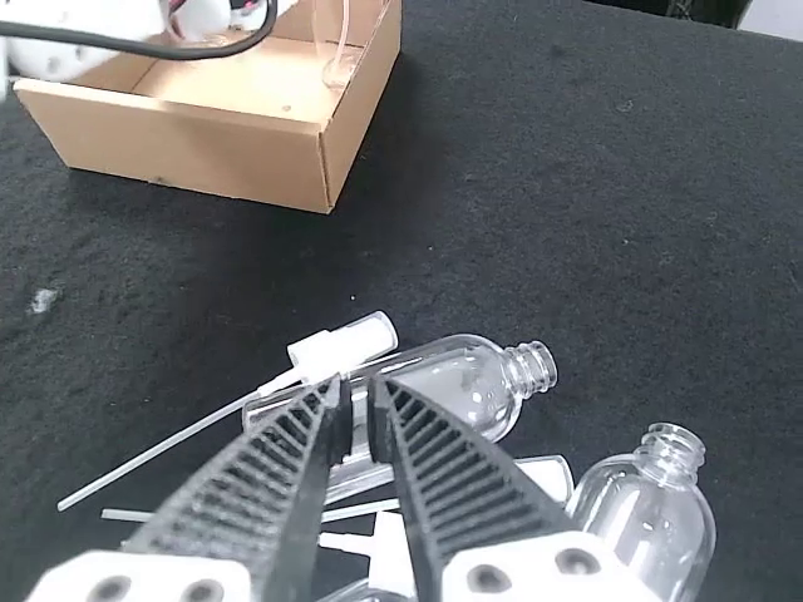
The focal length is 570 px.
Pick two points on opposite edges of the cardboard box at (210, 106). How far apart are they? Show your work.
Physical size ≈ 16.6 cm
Edges: (25, 106), (375, 106)
Size in pixels = 375 - 25 = 350 px
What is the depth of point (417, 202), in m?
0.28
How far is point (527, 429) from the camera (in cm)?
21.8
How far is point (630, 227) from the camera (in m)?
0.27
